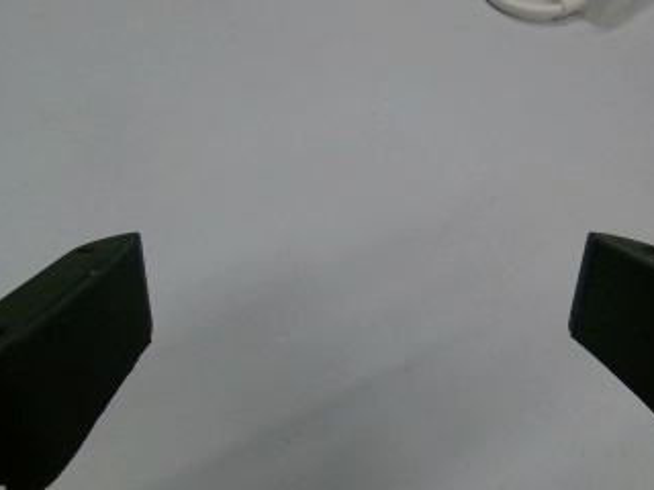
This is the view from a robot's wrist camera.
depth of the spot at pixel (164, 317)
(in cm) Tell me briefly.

The depth of the spot at pixel (164, 317) is 19.3 centimetres.

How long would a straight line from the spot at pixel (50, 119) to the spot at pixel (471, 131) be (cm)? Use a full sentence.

The distance separating the spot at pixel (50, 119) and the spot at pixel (471, 131) is roughly 23.3 centimetres.

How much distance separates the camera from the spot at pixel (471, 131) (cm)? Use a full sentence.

The spot at pixel (471, 131) appears at a camera distance of 24.0 centimetres.

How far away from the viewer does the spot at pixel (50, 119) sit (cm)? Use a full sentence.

Looking through the camera, the spot at pixel (50, 119) is about 24.7 centimetres away.

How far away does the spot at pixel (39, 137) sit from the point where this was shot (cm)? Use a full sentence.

In camera coordinates, the spot at pixel (39, 137) has a depth of 24.0 centimetres.

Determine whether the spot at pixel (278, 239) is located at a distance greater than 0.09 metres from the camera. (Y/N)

Y.

